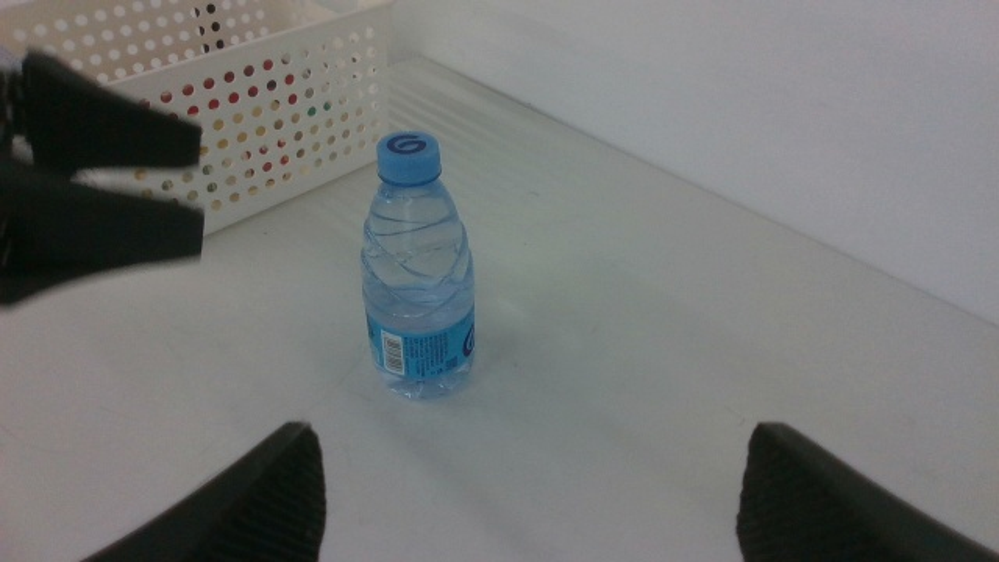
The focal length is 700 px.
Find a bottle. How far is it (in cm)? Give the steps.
Pixel: (419, 272)
Opposite edges: (361, 267), (472, 261)
Size in pixels = sqrt((472 - 361)^2 + (267 - 261)^2) = 111 px
True size: about 6.1 cm
Distance from the camera = focal length * true size / size in pixels = 700 * 6.1 / 111 = 38.5 cm
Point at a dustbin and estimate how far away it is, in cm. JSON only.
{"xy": [236, 94], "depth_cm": 50.3}
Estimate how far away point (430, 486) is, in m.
0.388
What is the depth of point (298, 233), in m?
0.566
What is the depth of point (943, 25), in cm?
45.2
